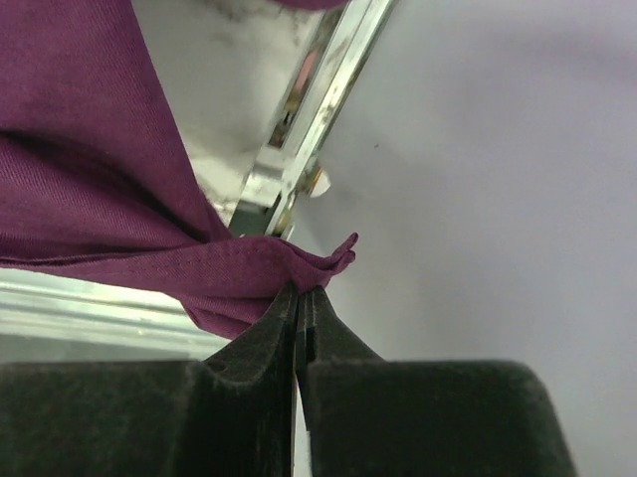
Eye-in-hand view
In camera coordinates, the surface at 418,296 has a depth of 6.2 in.
The surface at 220,42 has a depth from the camera of 6.6 in.
The surface at 349,163 is at a depth of 8.7 in.
Along the camera's viewing axis, the surface at 599,105 is 4.0 in out.
